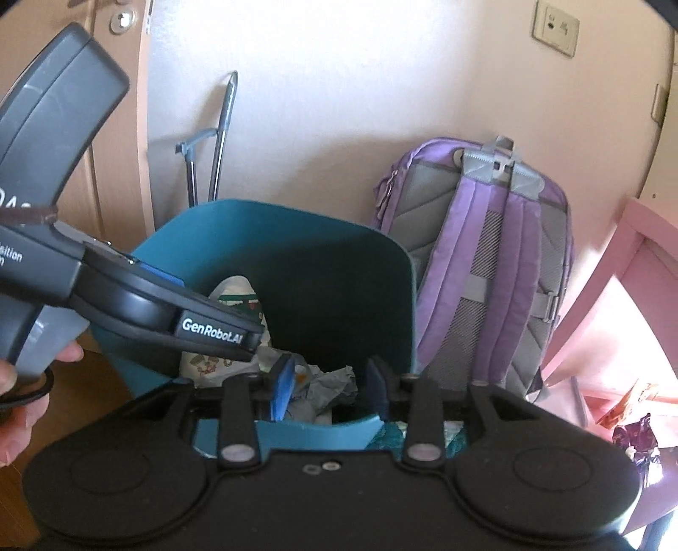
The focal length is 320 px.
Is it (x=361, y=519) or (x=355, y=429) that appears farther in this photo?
(x=355, y=429)

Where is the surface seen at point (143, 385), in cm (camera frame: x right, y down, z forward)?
(-10.6, 5.3, 14.5)

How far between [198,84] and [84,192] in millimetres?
341

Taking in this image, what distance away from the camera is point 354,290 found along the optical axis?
0.340 m

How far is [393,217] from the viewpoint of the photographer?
449 mm

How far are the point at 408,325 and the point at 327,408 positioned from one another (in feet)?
0.627

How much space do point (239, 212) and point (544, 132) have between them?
1.646ft

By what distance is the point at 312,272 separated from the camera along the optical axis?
35.1 cm

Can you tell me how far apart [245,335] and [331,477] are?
89 mm

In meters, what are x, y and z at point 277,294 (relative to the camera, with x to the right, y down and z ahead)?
(-0.068, 0.008, 0.373)

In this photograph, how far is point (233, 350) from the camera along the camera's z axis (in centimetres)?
12.5

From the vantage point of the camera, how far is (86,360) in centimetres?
79.0

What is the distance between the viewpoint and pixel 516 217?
1.289ft

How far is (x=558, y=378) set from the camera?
2.201ft

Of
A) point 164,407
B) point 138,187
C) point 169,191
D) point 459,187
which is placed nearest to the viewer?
point 164,407

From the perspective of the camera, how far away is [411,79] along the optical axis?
416mm

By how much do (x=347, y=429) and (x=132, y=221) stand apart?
2.079 ft

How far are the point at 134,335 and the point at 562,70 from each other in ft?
2.072

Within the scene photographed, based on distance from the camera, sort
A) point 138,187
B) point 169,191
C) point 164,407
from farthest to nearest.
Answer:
point 169,191 > point 138,187 > point 164,407

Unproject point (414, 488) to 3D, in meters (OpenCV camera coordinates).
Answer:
(0.014, 0.036, 0.048)

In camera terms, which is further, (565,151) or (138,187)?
(138,187)

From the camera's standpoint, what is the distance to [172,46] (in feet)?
1.395
